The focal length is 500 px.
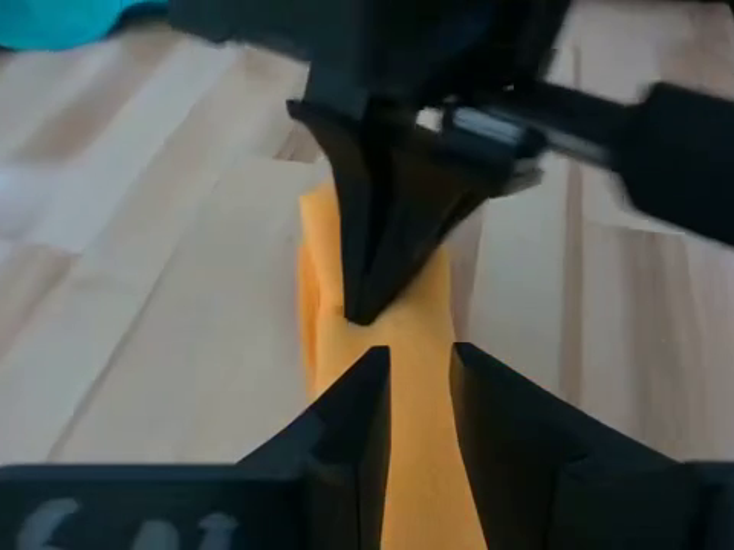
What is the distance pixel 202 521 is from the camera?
1.39 inches

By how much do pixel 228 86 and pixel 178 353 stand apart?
0.188 meters

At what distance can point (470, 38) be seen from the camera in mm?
99

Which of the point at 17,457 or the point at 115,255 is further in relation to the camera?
the point at 115,255

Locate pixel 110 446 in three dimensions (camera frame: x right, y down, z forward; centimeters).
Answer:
(-9.1, 6.1, 17.4)

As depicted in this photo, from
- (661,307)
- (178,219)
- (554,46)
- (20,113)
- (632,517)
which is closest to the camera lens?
(632,517)

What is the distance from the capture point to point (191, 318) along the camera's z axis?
0.205 meters

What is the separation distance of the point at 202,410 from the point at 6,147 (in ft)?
0.719

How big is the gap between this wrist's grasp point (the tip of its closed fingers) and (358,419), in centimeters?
4.2

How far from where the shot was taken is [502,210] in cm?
23.3

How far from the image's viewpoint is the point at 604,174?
24.3 centimetres

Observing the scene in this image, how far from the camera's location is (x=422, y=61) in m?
0.098

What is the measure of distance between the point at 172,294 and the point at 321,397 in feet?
0.514

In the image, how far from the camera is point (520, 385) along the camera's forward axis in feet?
0.267

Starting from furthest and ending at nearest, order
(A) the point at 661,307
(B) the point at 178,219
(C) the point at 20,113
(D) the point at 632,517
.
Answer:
(C) the point at 20,113
(B) the point at 178,219
(A) the point at 661,307
(D) the point at 632,517

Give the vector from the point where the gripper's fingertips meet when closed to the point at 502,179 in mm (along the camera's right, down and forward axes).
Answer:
(28, -48, 33)

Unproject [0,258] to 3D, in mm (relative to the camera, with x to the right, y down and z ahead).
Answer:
(-173, -8, 232)

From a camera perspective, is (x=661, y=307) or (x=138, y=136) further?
(x=138, y=136)

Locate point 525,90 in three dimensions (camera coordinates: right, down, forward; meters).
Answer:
(0.046, -0.053, 0.142)

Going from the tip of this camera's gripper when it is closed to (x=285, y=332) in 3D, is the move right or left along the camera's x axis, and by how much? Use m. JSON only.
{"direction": "left", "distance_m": 0.044}

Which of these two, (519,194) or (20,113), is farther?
(20,113)

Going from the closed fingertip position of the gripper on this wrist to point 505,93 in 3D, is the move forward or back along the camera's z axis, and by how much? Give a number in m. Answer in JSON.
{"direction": "forward", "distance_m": 0.033}

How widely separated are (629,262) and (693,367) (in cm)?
5.0

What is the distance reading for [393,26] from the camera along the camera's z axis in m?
0.094

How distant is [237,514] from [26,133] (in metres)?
0.337

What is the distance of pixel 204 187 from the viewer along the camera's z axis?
25.5cm

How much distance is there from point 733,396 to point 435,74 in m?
0.160
